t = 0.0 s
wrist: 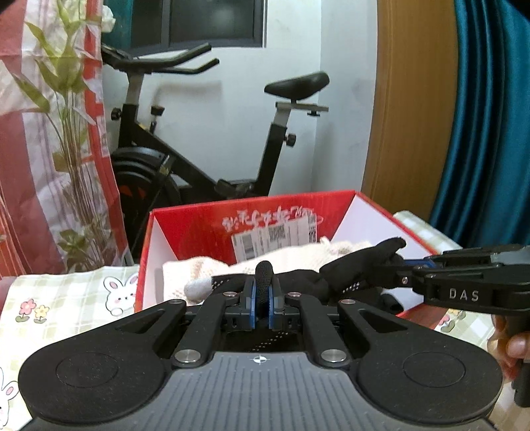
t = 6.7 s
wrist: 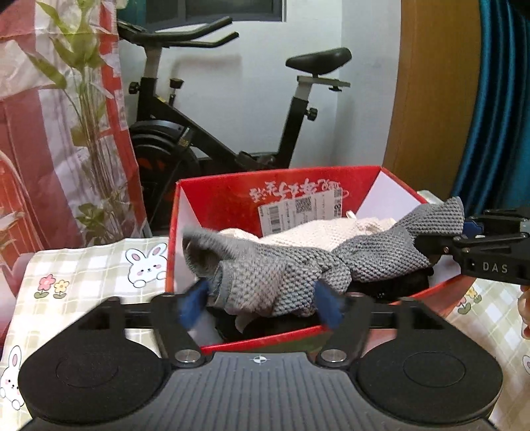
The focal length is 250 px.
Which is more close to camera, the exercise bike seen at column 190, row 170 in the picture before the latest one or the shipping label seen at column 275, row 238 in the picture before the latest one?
shipping label
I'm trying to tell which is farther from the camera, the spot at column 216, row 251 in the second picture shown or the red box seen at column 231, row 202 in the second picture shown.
red box seen at column 231, row 202 in the second picture shown
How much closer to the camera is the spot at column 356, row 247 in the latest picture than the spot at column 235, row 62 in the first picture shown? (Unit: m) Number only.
0.786
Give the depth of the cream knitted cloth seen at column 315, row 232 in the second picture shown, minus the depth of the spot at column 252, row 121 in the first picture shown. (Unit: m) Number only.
-0.875
